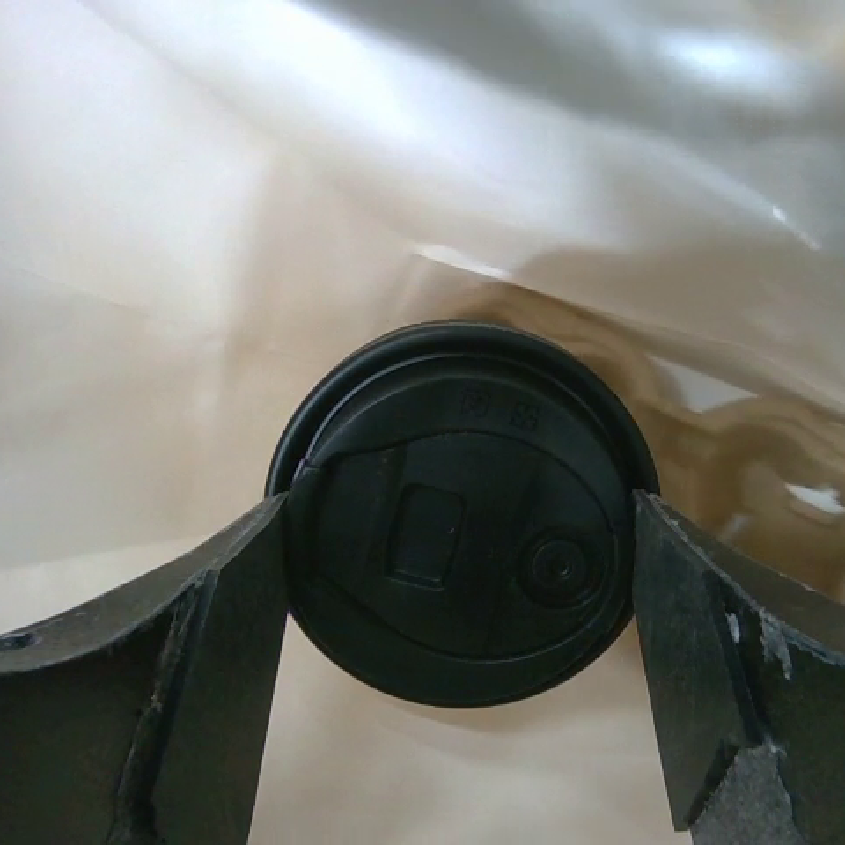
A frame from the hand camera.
I'm wondering whether the black lid @ (460,467) is less wide than 14 centimetres. True or false?
True
From this vantage point, how far off is the black lid @ (460,467)? Measure in cm.
Around 13.9 centimetres
